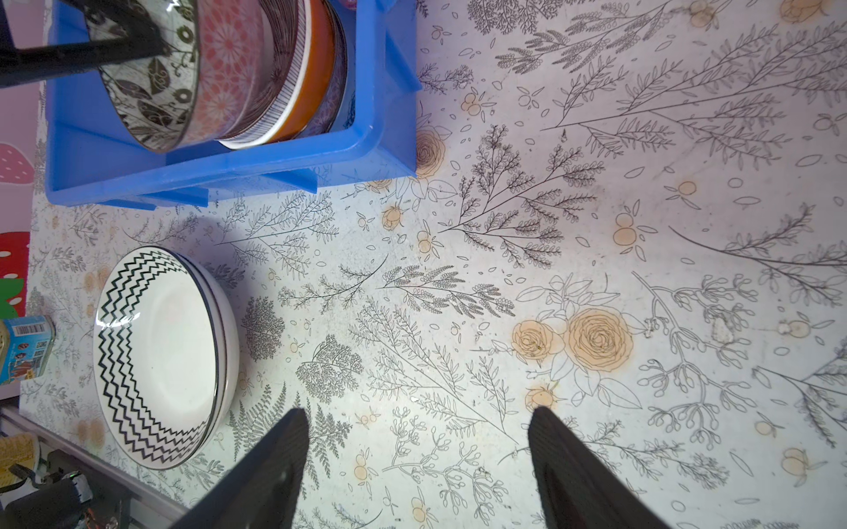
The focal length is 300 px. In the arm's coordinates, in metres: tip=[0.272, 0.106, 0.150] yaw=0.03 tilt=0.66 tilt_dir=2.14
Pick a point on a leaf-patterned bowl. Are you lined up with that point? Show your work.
Leaf-patterned bowl: pixel (154, 96)
Spot straight below the gripper: (484, 344)
Error right in the image ≈ -0.144 m
Error up in the image ≈ 0.135 m
Image right, in the arm's axes = (cos(yaw), sin(yaw)) = (cos(0.03), sin(0.03)) = (1.000, 0.030)
Image up, in the arm's axes = (-sin(yaw), cos(yaw)) = (-0.030, 1.000)
Move = error right * image right + error up * image up = -0.144 * (1.000, 0.030) + 0.135 * (-0.030, 1.000) = (-0.148, 0.131) m
Goal = tip + move = (0.272, 0.106) + (-0.148, 0.131) = (0.124, 0.237) m
Length of the move = sqrt((-0.148)^2 + 0.131^2) = 0.198 m
Lined up (within 0.02 m)? 0.198 >= 0.02, so no
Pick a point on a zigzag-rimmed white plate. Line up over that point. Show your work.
Zigzag-rimmed white plate: pixel (160, 377)
Spot straight below the gripper: (484, 344)
Error right in the image ≈ -0.370 m
Error up in the image ≈ -0.056 m
Image right, in the arm's axes = (cos(yaw), sin(yaw)) = (cos(0.03), sin(0.03)) = (1.000, 0.030)
Image up, in the arm's axes = (-sin(yaw), cos(yaw)) = (-0.030, 1.000)
Move = error right * image right + error up * image up = -0.370 * (1.000, 0.030) + (-0.056) * (-0.030, 1.000) = (-0.368, -0.067) m
Goal = tip + move = (0.272, 0.106) + (-0.368, -0.067) = (-0.096, 0.039) m
Length of the move = sqrt((-0.368)^2 + (-0.067)^2) = 0.374 m
Lined up before moving (within 0.02 m)? 0.374 >= 0.02, so no
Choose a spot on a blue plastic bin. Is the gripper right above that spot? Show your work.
Blue plastic bin: pixel (101, 169)
Spot straight below the gripper: (484, 344)
Error right in the image ≈ -0.385 m
Error up in the image ≈ 0.159 m
Image right, in the arm's axes = (cos(yaw), sin(yaw)) = (cos(0.03), sin(0.03)) = (1.000, 0.030)
Image up, in the arm's axes = (-sin(yaw), cos(yaw)) = (-0.030, 1.000)
Move = error right * image right + error up * image up = -0.385 * (1.000, 0.030) + 0.159 * (-0.030, 1.000) = (-0.390, 0.147) m
Goal = tip + move = (0.272, 0.106) + (-0.390, 0.147) = (-0.118, 0.253) m
Length of the move = sqrt((-0.390)^2 + 0.147^2) = 0.417 m
Lined up (within 0.02 m)? 0.417 >= 0.02, so no
